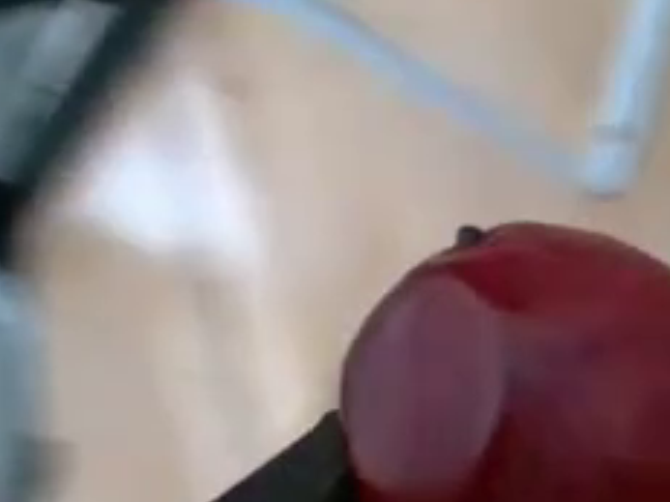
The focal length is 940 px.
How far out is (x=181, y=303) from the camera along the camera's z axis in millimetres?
486

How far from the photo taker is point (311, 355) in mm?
379

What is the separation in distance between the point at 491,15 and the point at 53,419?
34.9 cm

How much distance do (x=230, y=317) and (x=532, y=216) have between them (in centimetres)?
18.0

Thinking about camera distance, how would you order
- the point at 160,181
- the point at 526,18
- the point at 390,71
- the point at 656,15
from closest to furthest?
the point at 390,71, the point at 656,15, the point at 526,18, the point at 160,181

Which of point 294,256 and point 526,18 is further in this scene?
point 294,256

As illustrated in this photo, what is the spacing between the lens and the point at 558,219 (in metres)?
0.297

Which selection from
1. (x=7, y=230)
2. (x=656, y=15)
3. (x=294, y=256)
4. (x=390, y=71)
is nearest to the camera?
(x=390, y=71)

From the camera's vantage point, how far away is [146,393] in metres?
0.479

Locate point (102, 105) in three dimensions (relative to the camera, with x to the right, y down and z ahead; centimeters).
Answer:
(-15.7, -9.9, 67.8)

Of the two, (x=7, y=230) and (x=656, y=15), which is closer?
(x=656, y=15)

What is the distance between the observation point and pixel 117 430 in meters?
0.491

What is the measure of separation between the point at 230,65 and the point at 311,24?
12.93 inches

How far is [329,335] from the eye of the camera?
1.230 feet

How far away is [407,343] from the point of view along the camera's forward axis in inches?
3.46

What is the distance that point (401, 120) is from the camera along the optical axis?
38.9cm

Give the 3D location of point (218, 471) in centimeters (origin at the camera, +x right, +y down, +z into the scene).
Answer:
(-4.8, 9.3, 40.3)

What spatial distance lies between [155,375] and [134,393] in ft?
0.062

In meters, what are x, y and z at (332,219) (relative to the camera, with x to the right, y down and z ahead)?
(0.000, -0.013, 0.404)

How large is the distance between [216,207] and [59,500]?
17.8 centimetres

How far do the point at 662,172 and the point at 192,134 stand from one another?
33.4cm

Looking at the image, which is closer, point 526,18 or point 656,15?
point 656,15

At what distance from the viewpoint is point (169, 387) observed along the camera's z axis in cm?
46.3
